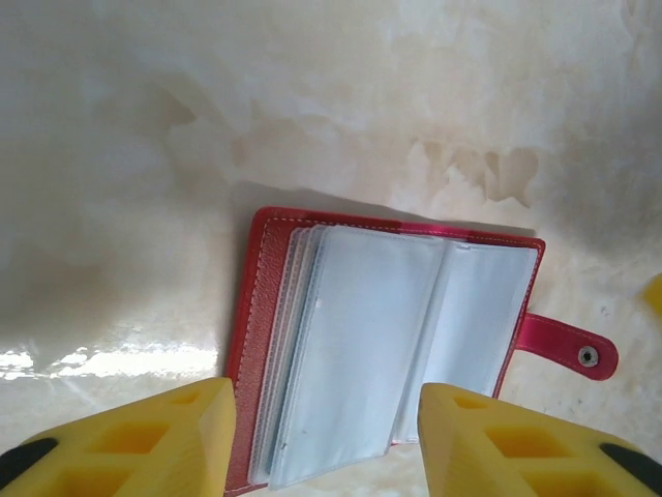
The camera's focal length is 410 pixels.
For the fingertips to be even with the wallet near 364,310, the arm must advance 5 cm.
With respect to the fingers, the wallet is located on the right.
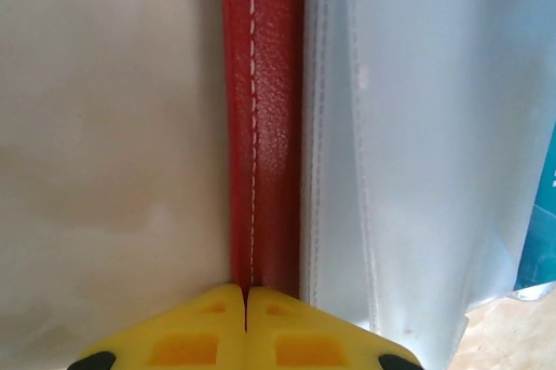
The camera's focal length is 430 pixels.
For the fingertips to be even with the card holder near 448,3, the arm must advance 2 cm.
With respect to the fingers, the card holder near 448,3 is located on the right.
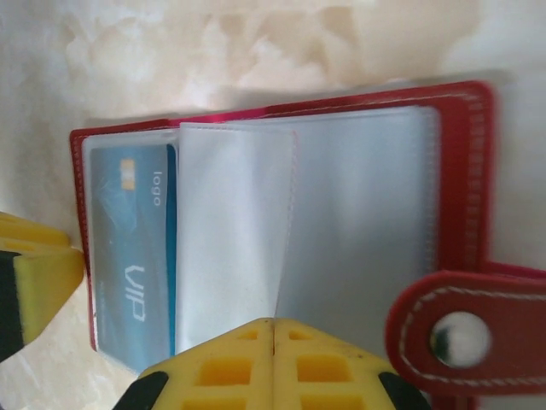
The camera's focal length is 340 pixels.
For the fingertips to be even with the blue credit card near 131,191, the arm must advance 4 cm.
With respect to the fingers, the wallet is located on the right.
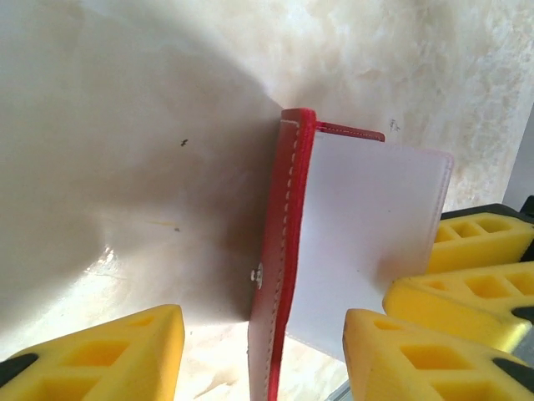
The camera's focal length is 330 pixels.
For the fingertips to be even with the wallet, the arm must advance 5 cm.
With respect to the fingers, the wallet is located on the right.
